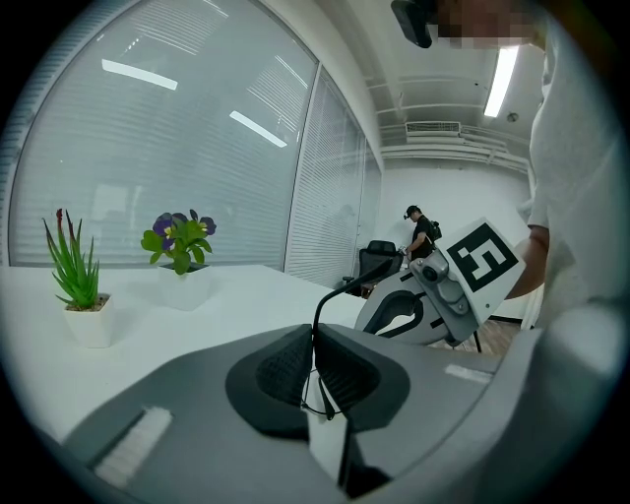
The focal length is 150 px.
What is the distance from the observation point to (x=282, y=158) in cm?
65.4

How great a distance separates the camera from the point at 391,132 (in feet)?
7.214

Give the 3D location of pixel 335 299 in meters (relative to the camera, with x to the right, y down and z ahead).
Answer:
(0.052, 0.122, 0.358)

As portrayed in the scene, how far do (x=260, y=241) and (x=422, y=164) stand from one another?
326.6cm

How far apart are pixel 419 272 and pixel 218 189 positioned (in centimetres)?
60.2

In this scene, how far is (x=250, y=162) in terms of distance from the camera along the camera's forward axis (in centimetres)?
52.9

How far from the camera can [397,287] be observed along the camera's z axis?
162mm

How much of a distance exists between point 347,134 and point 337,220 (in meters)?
0.882

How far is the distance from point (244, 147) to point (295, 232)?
0.483 metres

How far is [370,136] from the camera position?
173.6cm

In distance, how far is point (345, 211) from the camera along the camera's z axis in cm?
131.5

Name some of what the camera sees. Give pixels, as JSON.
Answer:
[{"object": "person", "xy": [422, 231]}, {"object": "glasses", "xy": [337, 292]}]

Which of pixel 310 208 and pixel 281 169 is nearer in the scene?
pixel 281 169

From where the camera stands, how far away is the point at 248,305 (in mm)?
257

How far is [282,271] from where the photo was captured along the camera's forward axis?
0.773m

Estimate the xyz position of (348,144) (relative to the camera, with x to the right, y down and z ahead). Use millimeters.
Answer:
(334, -1028, 1228)

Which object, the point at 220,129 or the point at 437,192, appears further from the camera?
the point at 437,192

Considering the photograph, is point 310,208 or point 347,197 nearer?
point 310,208
